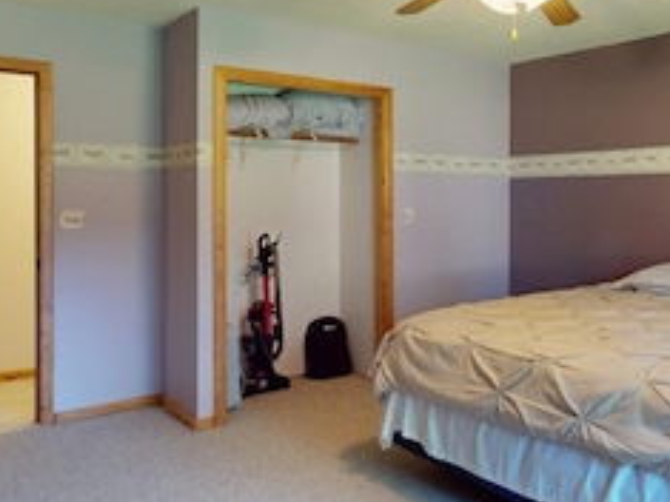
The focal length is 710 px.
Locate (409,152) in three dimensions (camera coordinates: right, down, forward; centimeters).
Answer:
(54, -68, 487)

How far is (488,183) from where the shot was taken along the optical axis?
524 centimetres

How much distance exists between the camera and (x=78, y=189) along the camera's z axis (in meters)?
4.55

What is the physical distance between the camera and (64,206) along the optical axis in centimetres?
453

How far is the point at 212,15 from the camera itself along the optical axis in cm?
415

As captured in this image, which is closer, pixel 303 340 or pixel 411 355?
pixel 411 355

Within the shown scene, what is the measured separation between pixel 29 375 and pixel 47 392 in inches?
56.2

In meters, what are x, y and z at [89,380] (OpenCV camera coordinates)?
(-1.31, 0.72, 4.66)

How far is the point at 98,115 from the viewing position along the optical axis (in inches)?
180

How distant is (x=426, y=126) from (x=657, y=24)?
1.72 metres

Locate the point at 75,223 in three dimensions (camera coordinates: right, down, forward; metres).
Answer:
(-1.38, -0.18, 4.56)

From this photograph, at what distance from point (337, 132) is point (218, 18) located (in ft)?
3.86

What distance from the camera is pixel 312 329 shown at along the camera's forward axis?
5.27 metres

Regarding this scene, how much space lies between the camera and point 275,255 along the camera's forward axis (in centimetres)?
512

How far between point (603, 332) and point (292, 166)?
3.01 m

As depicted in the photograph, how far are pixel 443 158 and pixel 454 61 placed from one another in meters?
0.71

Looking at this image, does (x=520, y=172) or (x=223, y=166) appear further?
(x=520, y=172)

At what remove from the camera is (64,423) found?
4.57 metres

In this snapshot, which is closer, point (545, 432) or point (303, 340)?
point (545, 432)

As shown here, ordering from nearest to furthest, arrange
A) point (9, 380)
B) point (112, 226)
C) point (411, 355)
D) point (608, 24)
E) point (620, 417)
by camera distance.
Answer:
1. point (620, 417)
2. point (411, 355)
3. point (608, 24)
4. point (112, 226)
5. point (9, 380)

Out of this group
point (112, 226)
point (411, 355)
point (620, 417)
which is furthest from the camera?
point (112, 226)

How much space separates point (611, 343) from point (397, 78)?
273 cm

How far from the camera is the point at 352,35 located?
14.9 ft
